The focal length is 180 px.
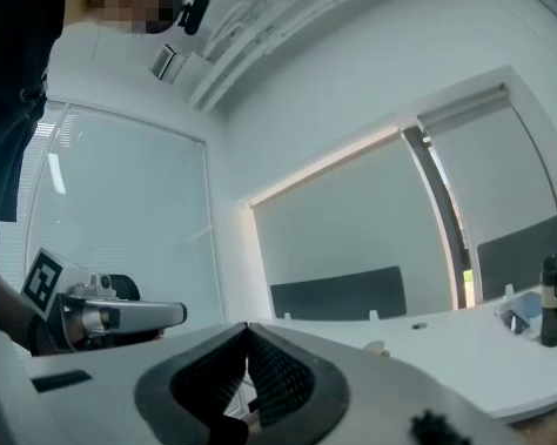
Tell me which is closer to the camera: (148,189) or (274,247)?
(148,189)

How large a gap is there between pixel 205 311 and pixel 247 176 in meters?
1.11

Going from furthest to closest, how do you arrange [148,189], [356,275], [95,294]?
[148,189]
[356,275]
[95,294]

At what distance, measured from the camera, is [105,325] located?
0.10 metres

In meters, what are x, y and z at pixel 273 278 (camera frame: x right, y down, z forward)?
(-0.036, 0.455, 1.394)

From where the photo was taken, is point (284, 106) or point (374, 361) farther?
point (284, 106)

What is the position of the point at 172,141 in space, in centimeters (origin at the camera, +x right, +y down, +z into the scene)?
(-83.5, -67.6, 121.6)

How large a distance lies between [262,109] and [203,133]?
0.58m

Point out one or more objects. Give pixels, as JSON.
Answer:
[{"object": "bottle", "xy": [552, 302]}]

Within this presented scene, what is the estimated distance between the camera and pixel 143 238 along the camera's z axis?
2.861 ft

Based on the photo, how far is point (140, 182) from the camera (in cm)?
94.0

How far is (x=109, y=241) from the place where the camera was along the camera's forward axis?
0.71 meters

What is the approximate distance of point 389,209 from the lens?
0.96 m

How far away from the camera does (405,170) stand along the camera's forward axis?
3.017ft

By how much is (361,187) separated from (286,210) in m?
0.56

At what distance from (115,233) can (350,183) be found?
1442 mm

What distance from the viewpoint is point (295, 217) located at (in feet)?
4.35

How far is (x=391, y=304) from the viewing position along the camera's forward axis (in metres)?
0.74
